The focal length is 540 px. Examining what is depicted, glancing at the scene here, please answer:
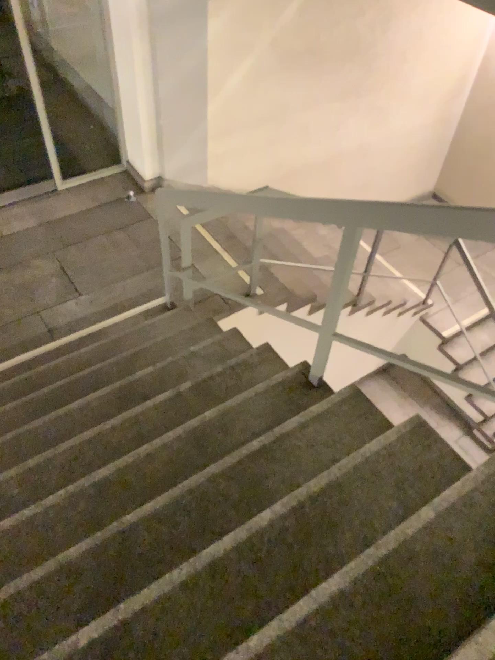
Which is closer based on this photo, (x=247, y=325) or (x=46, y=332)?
(x=46, y=332)

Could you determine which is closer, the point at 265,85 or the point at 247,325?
the point at 247,325

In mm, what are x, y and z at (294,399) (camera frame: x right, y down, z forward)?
(201, 324, 2289)

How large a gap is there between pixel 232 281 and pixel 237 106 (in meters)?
1.96

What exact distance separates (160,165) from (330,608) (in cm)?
409

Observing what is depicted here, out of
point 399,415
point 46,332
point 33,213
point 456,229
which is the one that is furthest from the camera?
point 33,213

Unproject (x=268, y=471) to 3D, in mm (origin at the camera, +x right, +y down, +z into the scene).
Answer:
(76, 523, 1902)

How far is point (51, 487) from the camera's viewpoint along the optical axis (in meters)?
2.08

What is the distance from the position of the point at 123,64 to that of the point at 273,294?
2073 millimetres

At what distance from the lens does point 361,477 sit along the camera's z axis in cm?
174

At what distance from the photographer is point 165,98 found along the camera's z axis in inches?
168

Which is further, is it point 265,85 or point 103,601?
point 265,85

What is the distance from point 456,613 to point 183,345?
2.02 meters

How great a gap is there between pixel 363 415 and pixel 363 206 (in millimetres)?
840

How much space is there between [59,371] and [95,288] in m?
1.06

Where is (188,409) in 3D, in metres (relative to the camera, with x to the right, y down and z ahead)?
(-0.25, 0.38, 2.37)

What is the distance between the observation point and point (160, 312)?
146 inches

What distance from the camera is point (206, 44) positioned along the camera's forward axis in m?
4.22

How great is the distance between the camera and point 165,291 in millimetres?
3463

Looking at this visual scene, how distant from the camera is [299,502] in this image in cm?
167

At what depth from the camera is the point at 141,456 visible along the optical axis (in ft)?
7.06

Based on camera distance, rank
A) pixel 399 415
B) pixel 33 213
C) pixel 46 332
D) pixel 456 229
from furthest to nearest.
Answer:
pixel 33 213 → pixel 46 332 → pixel 399 415 → pixel 456 229

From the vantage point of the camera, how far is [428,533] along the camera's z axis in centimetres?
146
